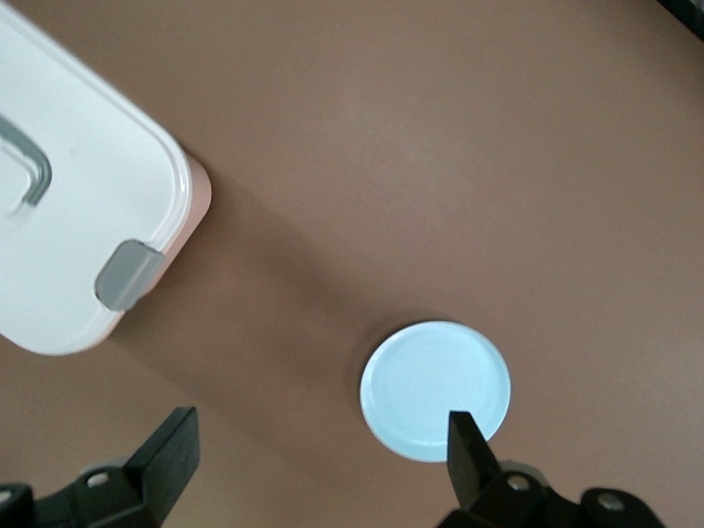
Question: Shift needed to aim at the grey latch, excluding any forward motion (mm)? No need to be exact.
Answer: left 184, up 27

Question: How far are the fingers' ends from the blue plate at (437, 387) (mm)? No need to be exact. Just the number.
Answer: 404

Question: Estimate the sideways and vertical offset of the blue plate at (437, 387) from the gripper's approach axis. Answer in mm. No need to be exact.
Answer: right 119, down 138

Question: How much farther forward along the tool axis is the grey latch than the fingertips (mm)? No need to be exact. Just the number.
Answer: 204

